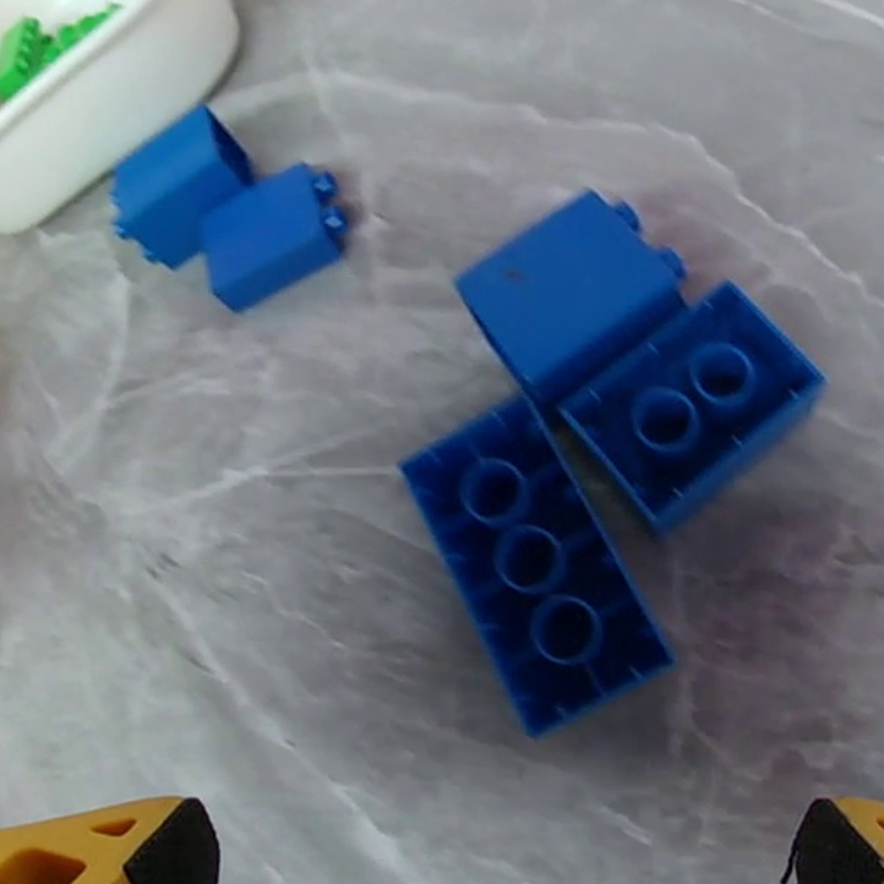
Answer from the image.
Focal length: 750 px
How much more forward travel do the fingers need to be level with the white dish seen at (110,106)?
Still 19.6 centimeters.
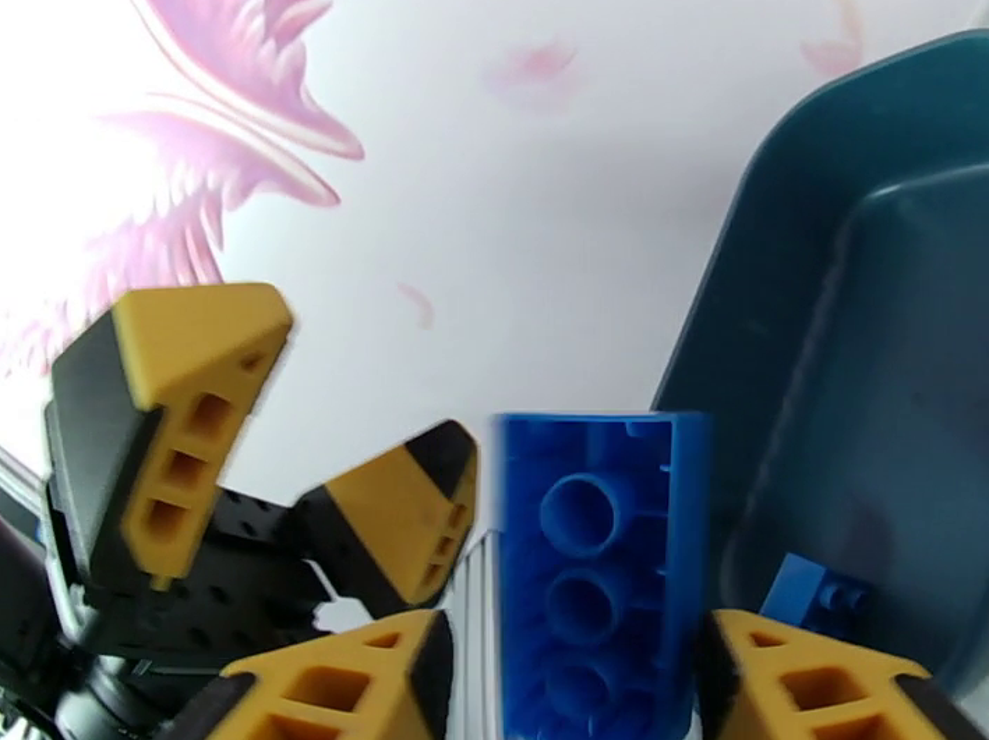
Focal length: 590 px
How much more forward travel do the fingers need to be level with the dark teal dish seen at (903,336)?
Still 13.1 centimeters.
